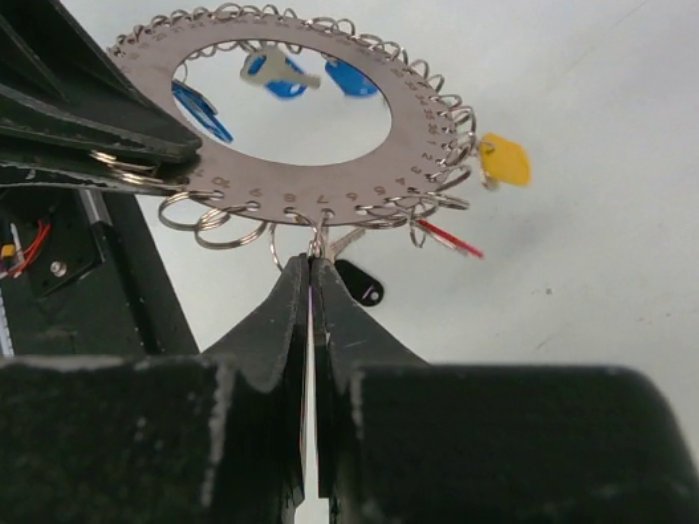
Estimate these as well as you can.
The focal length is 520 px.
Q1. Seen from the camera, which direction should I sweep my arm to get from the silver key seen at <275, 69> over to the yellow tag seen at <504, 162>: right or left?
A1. right

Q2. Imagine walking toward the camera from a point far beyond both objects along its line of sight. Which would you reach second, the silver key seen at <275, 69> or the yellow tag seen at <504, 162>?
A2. the silver key

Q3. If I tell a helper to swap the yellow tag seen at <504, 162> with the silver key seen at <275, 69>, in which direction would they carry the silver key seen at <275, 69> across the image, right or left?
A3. right

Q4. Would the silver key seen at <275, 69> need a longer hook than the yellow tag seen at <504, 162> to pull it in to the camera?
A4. no

